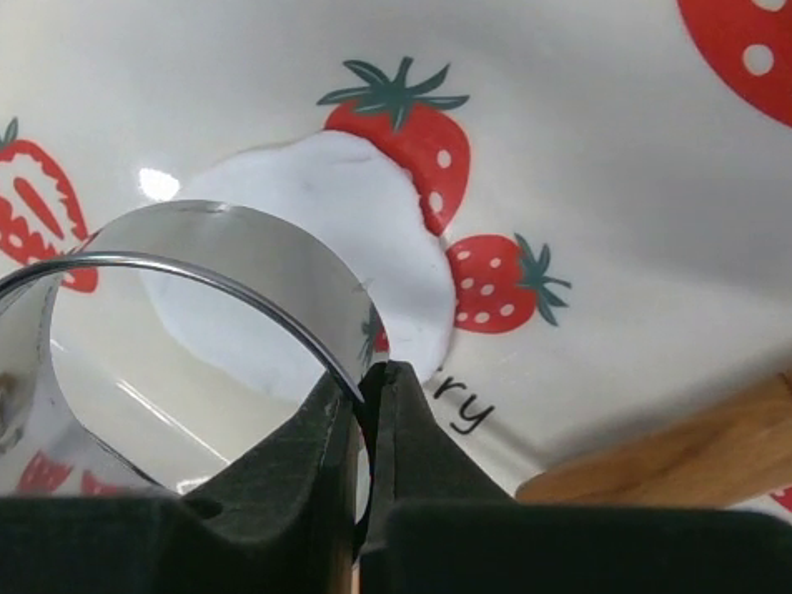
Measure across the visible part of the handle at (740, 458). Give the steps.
Physical span ≈ 2.5 cm
Opposite edges: (718, 405), (756, 495)
Span in pixels = sqrt((756 - 718)^2 + (495 - 405)^2) = 98 px
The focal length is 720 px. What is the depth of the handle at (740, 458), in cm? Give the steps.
Distance = focal length * physical span / span in pixels = 720 * 2.5 / 98 = 18.4 cm
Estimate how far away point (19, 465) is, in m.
0.153
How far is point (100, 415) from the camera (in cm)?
28.4
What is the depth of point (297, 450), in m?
0.093
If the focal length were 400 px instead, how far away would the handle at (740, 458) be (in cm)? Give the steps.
Distance = focal length * physical span / span in pixels = 400 * 2.5 / 98 = 10.2 cm
